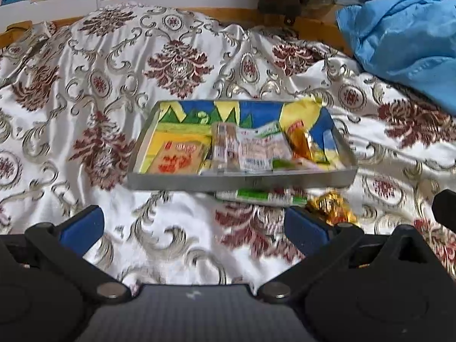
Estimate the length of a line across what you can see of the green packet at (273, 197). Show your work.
Physical size ≈ 13.3 cm
Endpoints: (215, 197), (306, 198)
Size in pixels = sqrt((306 - 215)^2 + (198 - 197)^2) = 91 px
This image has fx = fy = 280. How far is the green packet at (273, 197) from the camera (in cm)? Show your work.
Depth = focal length * physical size / size in pixels = 280 * 13.3 / 91 = 40.9 cm
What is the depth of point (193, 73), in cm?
68.2
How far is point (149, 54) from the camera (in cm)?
68.6
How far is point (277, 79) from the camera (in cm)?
72.3
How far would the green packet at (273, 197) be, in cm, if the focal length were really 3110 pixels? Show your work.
Depth = focal length * physical size / size in pixels = 3110 * 13.3 / 91 = 454.5 cm
